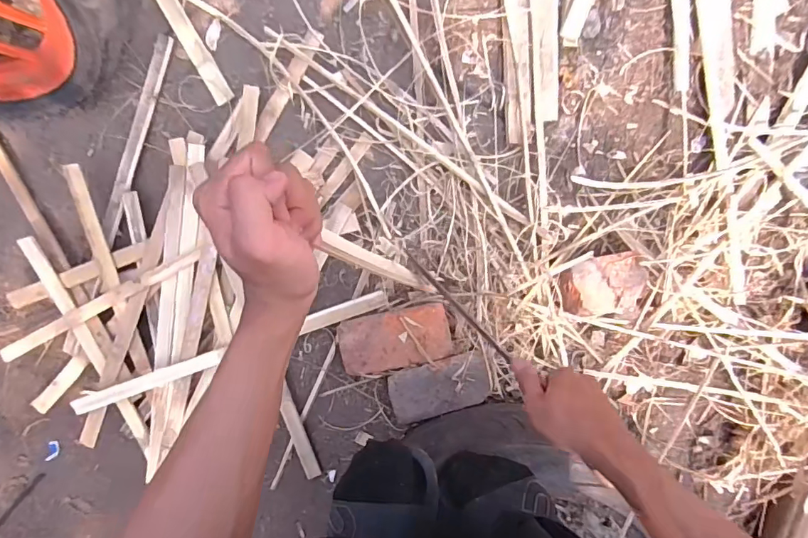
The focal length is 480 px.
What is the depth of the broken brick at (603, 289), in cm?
71.1
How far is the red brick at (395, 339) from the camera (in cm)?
76.4
